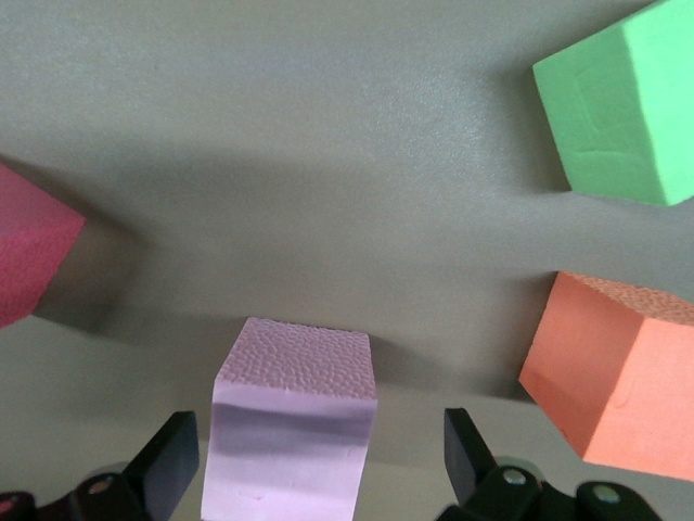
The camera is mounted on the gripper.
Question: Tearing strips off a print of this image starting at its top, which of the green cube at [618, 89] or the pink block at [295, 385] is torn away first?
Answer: the green cube

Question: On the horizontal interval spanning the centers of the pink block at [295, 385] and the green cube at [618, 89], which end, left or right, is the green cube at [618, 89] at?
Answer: right

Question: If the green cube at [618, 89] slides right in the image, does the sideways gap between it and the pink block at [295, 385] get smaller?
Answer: no

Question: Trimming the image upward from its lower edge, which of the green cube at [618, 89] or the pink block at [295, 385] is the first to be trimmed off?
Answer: the pink block

